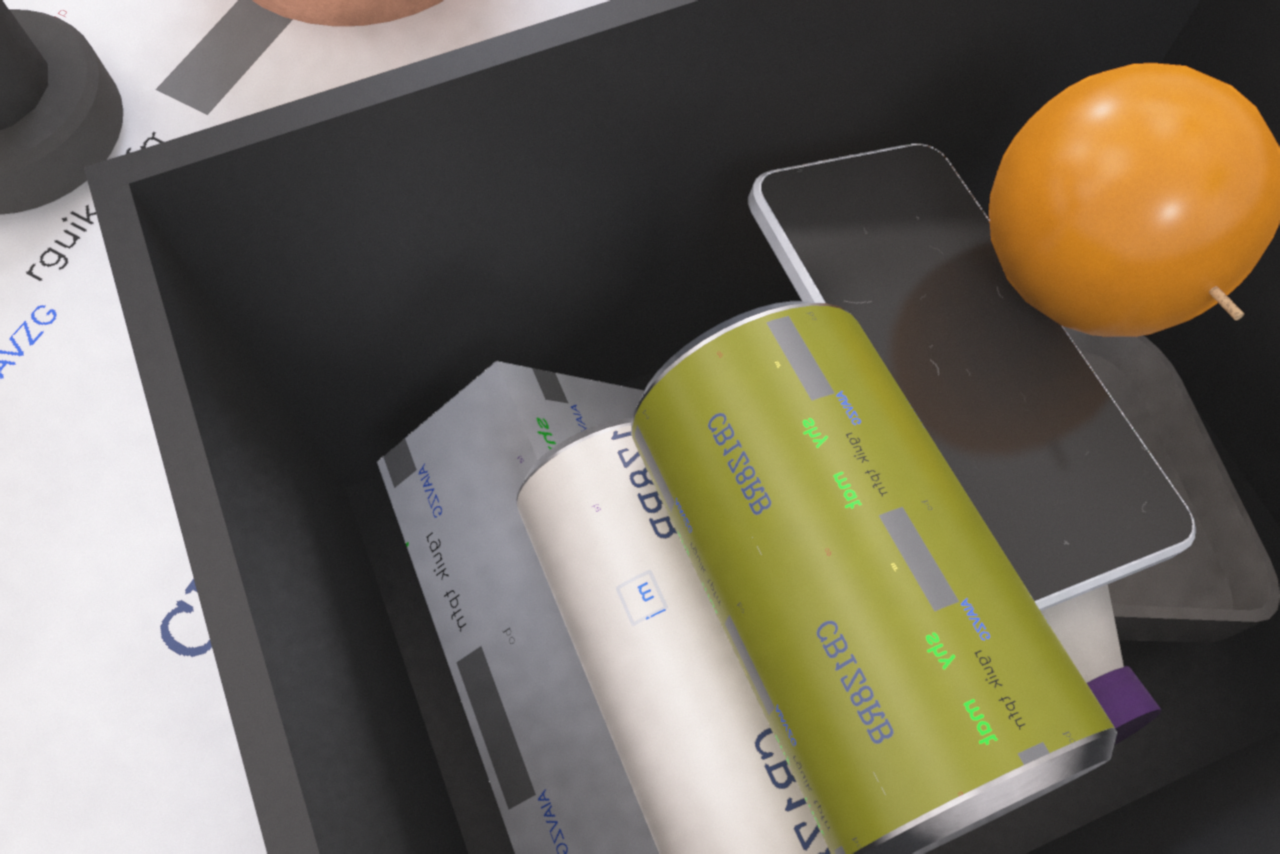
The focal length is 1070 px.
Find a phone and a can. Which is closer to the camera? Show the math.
Phone: at (977, 365), depth ≈ 31.0 cm
Can: at (860, 585), depth ≈ 22.3 cm
Depths: 22.3 < 31.0
Answer: can
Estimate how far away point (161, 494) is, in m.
0.465
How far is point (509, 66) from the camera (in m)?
0.282
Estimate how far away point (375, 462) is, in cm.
45.3
